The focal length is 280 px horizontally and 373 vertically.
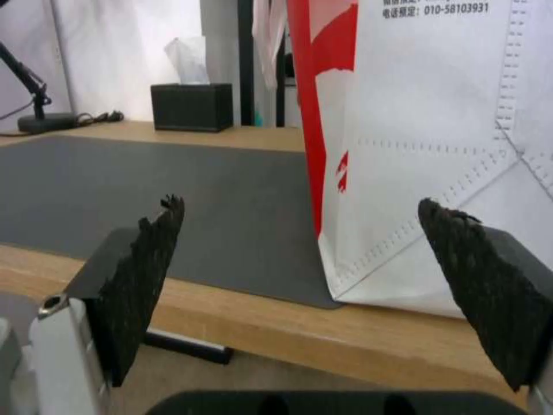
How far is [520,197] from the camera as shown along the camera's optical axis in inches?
7.57

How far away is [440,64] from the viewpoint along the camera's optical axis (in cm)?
18.5

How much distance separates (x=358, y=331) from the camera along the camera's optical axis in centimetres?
23.7

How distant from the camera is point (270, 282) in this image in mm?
279

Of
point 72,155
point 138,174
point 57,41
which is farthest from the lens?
point 57,41

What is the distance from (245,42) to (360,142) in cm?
85.0

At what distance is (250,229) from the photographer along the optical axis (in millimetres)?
357

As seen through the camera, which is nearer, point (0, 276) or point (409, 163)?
point (409, 163)

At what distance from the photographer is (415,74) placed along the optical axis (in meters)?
0.190

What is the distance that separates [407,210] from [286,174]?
31.2 cm

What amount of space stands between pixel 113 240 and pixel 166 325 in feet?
0.668

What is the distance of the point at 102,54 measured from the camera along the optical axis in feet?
3.109

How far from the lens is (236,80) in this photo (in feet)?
3.626

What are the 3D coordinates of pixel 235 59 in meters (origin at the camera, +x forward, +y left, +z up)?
(1.081, 0.164, 0.430)

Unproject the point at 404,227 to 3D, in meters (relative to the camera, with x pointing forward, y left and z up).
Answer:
(0.219, -0.099, -0.012)

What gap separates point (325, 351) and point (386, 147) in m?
0.134

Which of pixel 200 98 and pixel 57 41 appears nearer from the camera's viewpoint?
pixel 200 98

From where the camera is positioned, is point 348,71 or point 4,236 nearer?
point 348,71

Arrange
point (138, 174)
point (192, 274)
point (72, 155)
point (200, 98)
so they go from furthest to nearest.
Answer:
point (200, 98) → point (72, 155) → point (138, 174) → point (192, 274)

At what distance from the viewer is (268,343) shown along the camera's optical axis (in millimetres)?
248

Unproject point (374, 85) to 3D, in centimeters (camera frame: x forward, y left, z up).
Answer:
(20.0, -6.9, 6.6)

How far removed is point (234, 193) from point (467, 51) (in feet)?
1.087

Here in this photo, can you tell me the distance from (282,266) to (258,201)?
137 mm
